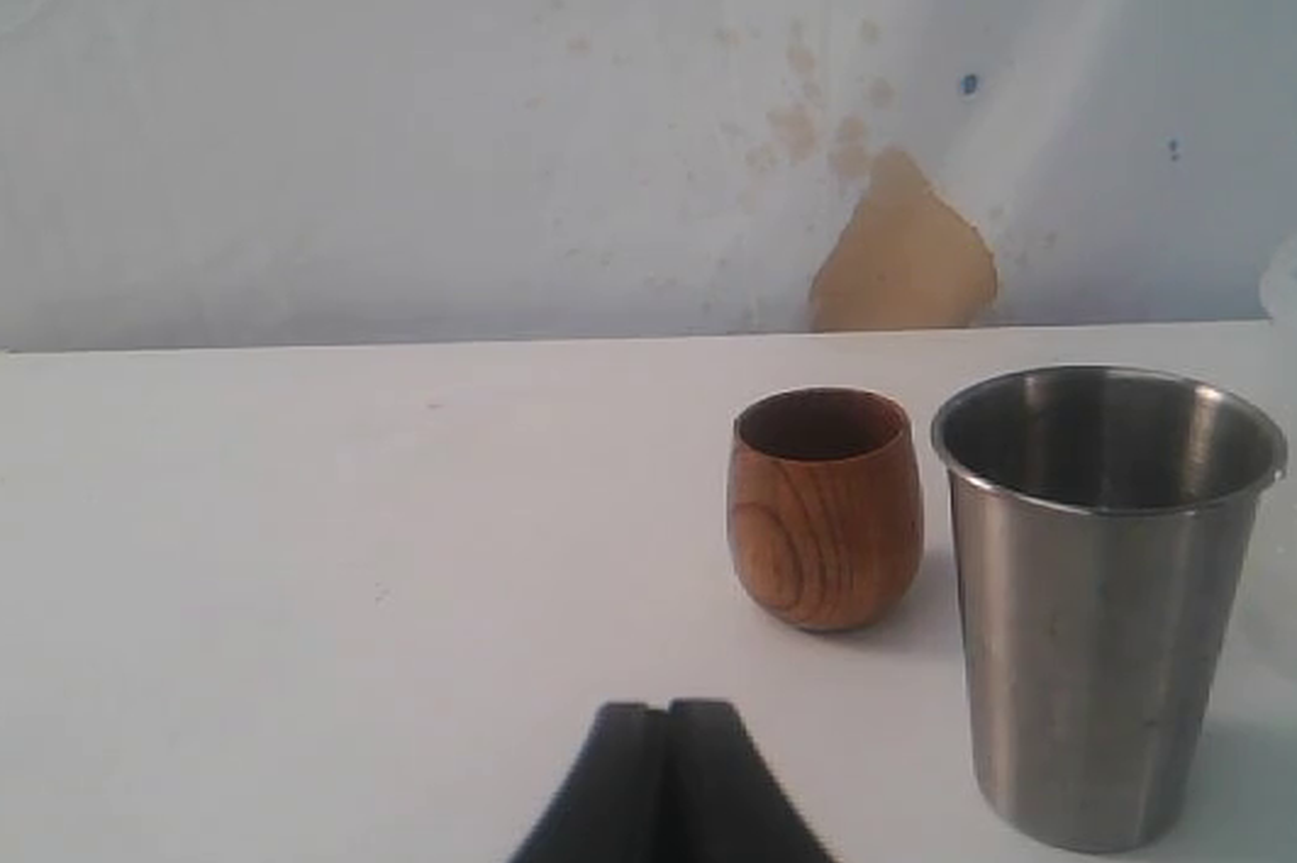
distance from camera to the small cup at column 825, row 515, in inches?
16.6 in
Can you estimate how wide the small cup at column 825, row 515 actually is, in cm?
7.0 cm
